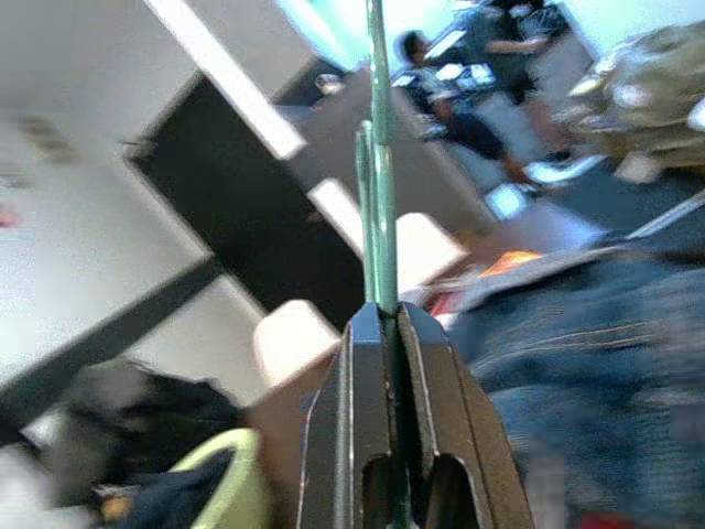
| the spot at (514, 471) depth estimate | 66mm. |
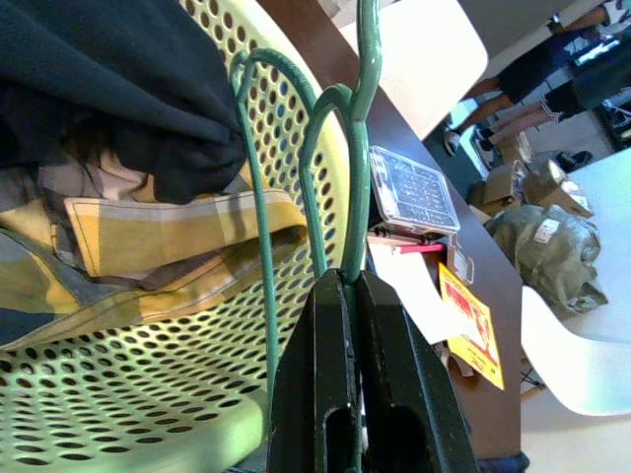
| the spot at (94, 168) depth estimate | 218mm. |
